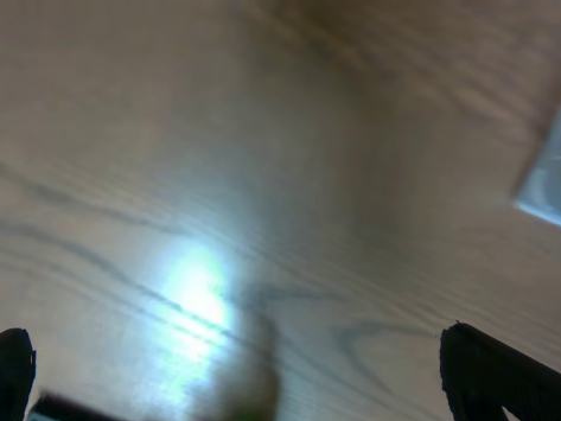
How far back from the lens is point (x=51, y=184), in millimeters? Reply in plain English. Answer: Point (x=51, y=184) appears at a camera distance of 313 mm.
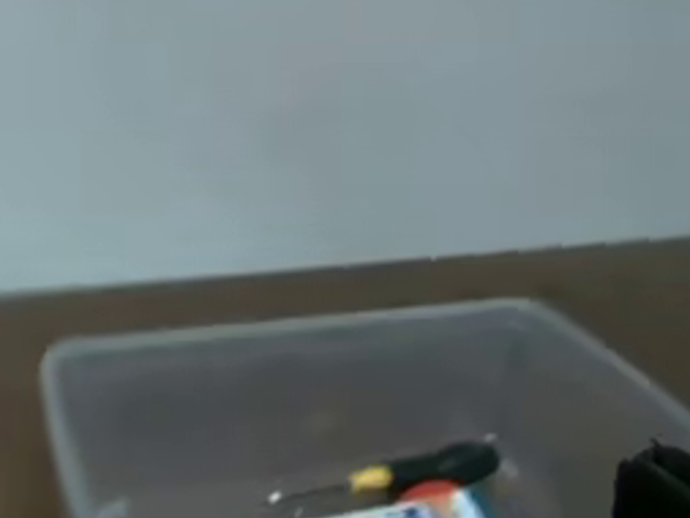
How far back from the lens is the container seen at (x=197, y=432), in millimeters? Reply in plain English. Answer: The container seen at (x=197, y=432) appears at a camera distance of 509 mm.
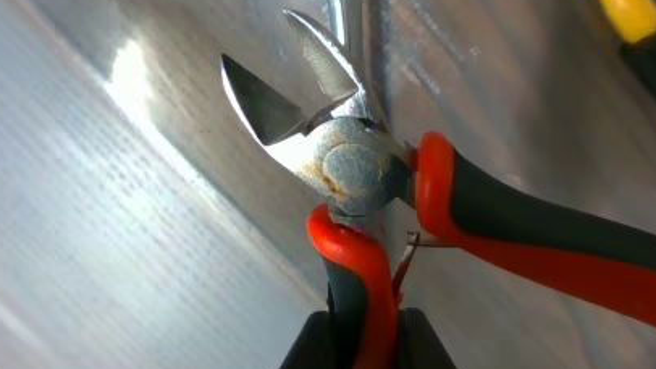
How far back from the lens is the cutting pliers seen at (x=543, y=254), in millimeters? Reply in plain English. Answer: The cutting pliers seen at (x=543, y=254) appears at a camera distance of 82 mm.
